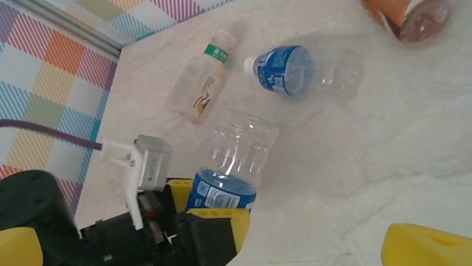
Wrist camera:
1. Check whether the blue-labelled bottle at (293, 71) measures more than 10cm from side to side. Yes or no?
no
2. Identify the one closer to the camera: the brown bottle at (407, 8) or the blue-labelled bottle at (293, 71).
brown bottle
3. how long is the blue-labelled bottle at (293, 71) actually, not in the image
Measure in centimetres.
15.9
